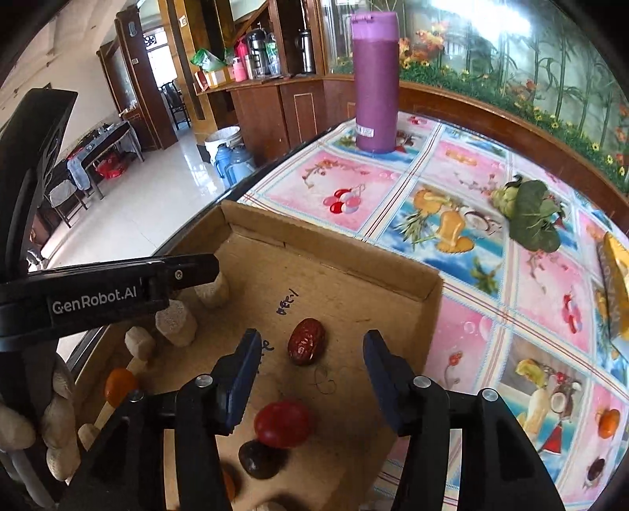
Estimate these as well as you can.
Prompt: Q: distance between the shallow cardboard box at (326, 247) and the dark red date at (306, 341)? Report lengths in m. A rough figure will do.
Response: Roughly 0.07 meters in a straight line.

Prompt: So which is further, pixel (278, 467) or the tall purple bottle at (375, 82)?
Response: Looks like the tall purple bottle at (375, 82).

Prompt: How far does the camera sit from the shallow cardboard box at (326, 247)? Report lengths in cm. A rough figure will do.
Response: The camera is 18 centimeters from the shallow cardboard box at (326, 247).

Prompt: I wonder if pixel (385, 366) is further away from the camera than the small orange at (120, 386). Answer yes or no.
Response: No.

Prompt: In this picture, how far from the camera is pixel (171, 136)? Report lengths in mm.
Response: About 2710 millimeters from the camera.

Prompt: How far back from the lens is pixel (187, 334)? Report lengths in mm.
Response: Close to 161 millimeters.

